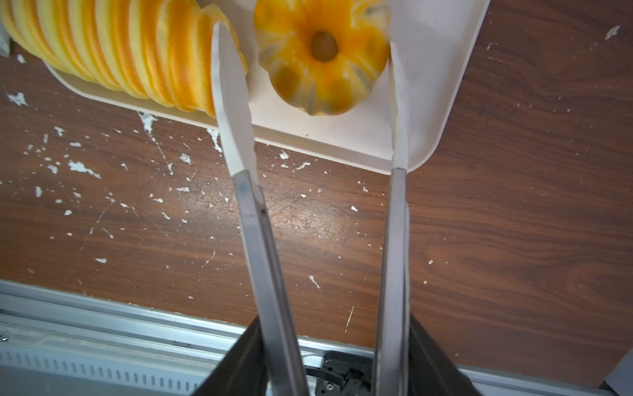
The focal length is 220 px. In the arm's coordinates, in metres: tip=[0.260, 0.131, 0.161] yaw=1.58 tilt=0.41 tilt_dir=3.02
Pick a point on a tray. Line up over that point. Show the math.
Tray: at (434, 26)
Where the gripper would land: (319, 242)
Error right in the image ≈ 0.092 m
Error up in the image ≈ 0.179 m
Image right, in the arm's axes = (cos(yaw), sin(yaw)) = (cos(1.58), sin(1.58)) = (-0.009, 1.000)
Image up, in the arm's axes = (-sin(yaw), cos(yaw)) = (-1.000, -0.009)
Move = error right × image right + error up × image up = 0.092 × (-0.009, 1.000) + 0.179 × (-1.000, -0.009) = (-0.180, 0.090) m
Goal = tip + move = (0.260, 0.131) + (-0.180, 0.090) = (0.080, 0.221) m
Distance to move = √((-0.180)² + 0.090²) = 0.201 m
Lined up before moving (within 0.02 m)? 0.201 ≥ 0.02, so no
